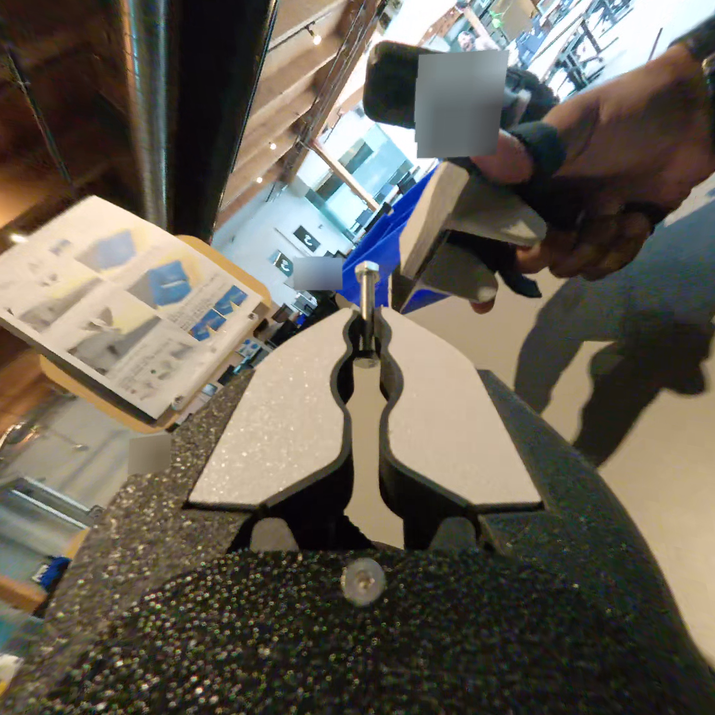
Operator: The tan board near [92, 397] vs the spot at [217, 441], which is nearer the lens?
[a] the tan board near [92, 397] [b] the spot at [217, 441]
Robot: [b]
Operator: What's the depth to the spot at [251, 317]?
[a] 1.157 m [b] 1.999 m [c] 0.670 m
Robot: [c]
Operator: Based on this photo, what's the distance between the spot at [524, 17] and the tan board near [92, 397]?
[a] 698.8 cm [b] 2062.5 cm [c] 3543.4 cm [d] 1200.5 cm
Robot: [a]
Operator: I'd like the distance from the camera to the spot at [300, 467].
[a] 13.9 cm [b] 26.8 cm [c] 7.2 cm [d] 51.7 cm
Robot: [c]
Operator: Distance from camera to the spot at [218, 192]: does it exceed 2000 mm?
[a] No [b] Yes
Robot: [b]
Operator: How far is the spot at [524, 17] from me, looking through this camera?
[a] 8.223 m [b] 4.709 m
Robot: [b]
